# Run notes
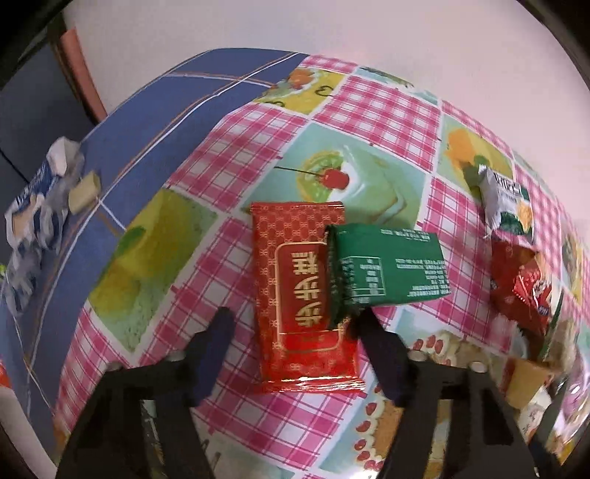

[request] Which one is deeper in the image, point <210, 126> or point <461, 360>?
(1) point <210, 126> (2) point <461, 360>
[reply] (1) point <210, 126>
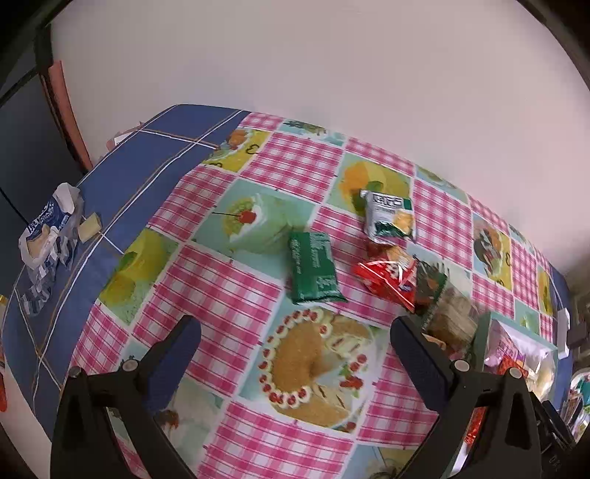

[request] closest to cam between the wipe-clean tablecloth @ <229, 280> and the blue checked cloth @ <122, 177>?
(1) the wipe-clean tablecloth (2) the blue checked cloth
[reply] (1) the wipe-clean tablecloth
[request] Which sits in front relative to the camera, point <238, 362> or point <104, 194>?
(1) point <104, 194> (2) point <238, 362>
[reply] (2) point <238, 362>
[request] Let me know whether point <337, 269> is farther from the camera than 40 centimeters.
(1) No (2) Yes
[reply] (1) No
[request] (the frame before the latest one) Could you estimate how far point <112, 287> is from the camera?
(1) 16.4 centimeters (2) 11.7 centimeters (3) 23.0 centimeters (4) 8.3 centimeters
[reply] (2) 11.7 centimeters
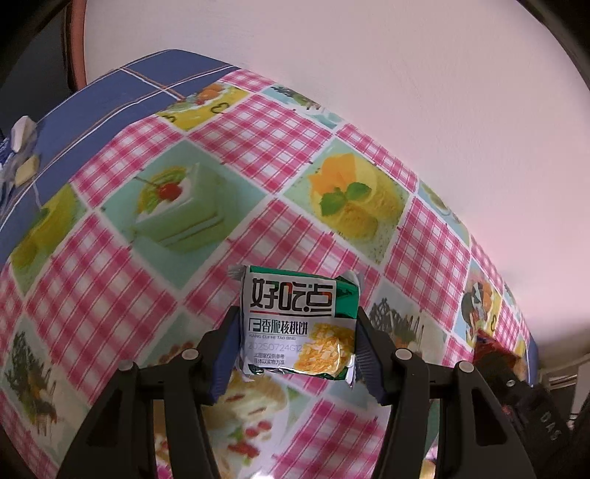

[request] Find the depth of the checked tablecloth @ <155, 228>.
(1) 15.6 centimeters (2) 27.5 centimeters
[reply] (1) 15.6 centimeters
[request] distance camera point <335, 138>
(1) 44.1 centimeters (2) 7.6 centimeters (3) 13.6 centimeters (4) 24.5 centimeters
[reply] (4) 24.5 centimeters
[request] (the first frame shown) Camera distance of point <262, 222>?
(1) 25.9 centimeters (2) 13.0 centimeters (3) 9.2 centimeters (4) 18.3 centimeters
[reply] (2) 13.0 centimeters
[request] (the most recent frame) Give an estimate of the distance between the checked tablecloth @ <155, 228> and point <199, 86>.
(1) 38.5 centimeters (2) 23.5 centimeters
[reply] (2) 23.5 centimeters
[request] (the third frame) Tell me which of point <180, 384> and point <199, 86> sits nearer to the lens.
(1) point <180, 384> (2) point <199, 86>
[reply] (1) point <180, 384>
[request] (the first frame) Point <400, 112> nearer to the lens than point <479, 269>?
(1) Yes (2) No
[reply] (2) No
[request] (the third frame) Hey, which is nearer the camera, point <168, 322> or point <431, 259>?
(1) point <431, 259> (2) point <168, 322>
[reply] (2) point <168, 322>
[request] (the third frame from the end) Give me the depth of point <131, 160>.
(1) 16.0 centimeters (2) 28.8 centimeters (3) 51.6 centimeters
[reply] (1) 16.0 centimeters
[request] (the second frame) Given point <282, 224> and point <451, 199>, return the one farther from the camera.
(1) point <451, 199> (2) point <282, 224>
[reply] (1) point <451, 199>
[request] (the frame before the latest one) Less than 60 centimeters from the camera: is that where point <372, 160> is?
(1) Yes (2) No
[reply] (1) Yes
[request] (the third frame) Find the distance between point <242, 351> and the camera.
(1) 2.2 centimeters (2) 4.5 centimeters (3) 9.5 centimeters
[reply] (3) 9.5 centimeters
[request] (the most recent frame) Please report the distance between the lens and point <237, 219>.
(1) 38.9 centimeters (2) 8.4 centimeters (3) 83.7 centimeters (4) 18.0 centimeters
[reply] (4) 18.0 centimeters
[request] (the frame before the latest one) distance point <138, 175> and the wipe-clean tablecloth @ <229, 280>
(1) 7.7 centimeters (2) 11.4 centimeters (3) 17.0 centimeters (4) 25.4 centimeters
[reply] (4) 25.4 centimeters
